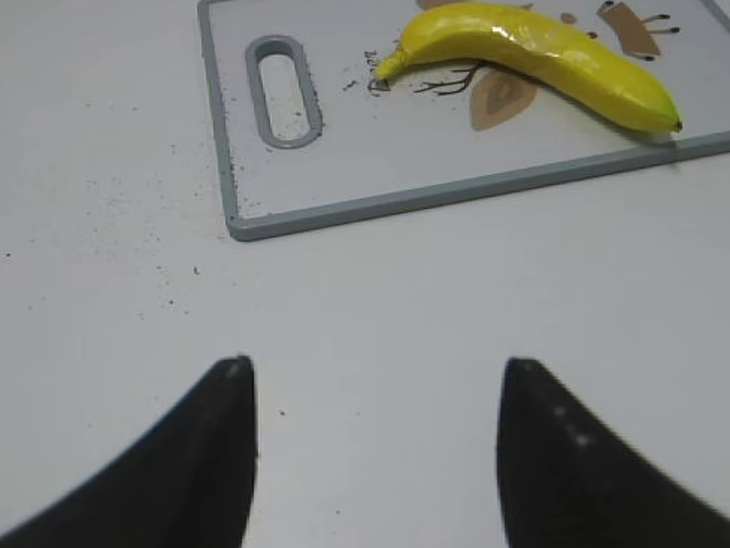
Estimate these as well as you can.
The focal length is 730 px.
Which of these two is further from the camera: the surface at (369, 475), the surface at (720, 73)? surface at (720, 73)
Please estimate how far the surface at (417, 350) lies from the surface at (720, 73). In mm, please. 272
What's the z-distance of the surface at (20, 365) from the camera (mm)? 361
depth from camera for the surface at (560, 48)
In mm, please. 427
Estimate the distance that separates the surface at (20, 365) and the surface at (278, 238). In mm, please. 140
